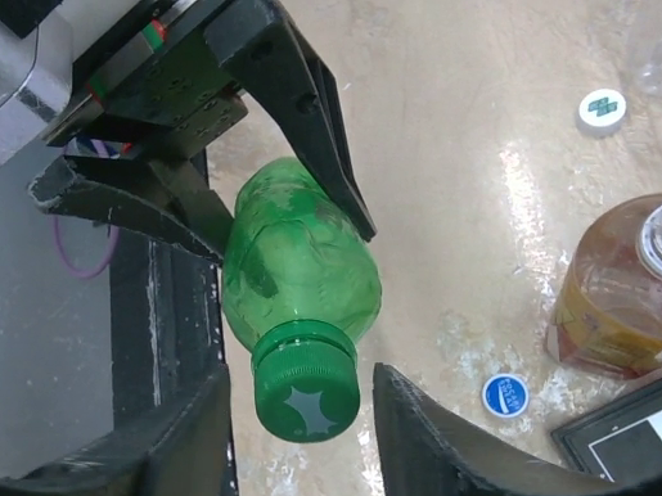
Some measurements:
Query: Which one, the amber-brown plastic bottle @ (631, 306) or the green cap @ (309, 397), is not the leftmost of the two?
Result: The amber-brown plastic bottle.
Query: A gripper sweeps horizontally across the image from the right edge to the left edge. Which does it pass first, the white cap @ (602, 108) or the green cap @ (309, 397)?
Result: The white cap.
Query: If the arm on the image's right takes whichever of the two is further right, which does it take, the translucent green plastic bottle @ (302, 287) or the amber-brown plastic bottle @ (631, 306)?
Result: The amber-brown plastic bottle.
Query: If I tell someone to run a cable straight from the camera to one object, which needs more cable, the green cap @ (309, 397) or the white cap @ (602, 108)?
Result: The white cap.
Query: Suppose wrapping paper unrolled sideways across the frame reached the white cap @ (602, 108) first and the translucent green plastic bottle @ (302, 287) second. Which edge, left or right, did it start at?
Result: Right.
